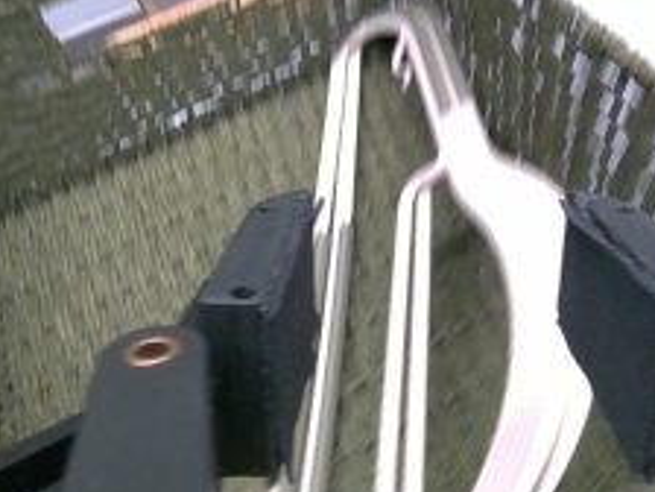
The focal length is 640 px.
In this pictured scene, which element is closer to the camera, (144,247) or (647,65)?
(647,65)

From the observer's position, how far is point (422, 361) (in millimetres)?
262

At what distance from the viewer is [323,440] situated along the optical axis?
25.3 cm

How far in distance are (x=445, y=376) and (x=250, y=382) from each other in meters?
0.19

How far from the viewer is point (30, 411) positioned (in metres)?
0.29

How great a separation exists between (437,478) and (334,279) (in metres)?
0.10

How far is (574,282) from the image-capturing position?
94 millimetres

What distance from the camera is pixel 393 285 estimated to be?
0.931 ft

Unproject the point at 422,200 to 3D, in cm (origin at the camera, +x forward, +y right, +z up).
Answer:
(30.3, 4.6, 2.2)

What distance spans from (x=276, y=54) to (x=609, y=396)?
30.0 centimetres

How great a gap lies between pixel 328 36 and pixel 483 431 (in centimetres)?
22.7

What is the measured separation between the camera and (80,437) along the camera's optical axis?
5.9cm

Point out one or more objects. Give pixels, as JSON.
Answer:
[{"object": "hangers", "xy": [536, 294]}]

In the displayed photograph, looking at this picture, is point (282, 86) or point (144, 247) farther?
point (282, 86)

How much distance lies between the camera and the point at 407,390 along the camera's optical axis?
10.21 inches

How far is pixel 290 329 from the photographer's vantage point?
0.08 metres

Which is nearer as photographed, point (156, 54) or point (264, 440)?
point (264, 440)

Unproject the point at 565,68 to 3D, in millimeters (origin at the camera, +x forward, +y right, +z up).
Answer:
(211, 83, 61)
